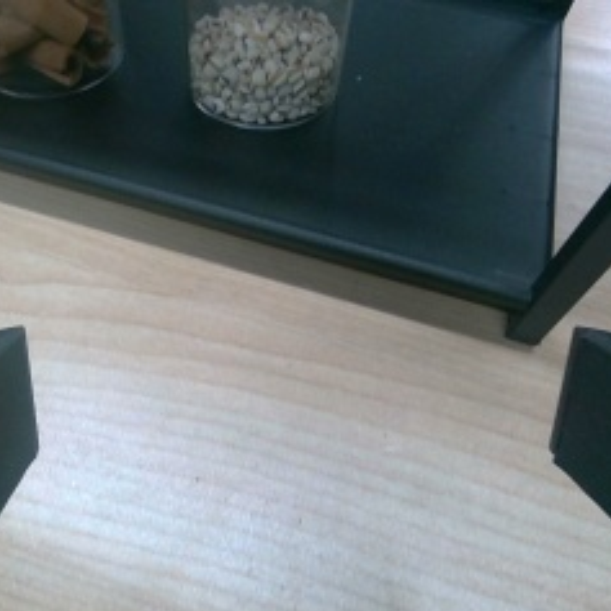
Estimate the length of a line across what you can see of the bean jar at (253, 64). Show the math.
Actual size ≈ 5.9 cm
Endpoints: (189, 64), (341, 64)
Size in the image = 341 - 189 = 152 px
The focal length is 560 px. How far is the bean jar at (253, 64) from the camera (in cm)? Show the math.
Depth = focal length * actual size / size in the image = 560 * 5.9 / 152 = 21.7 cm
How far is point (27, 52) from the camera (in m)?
0.220
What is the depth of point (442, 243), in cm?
19.2
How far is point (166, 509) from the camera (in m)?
0.152
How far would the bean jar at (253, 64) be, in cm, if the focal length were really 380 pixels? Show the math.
Depth = focal length * actual size / size in the image = 380 * 5.9 / 152 = 14.8 cm
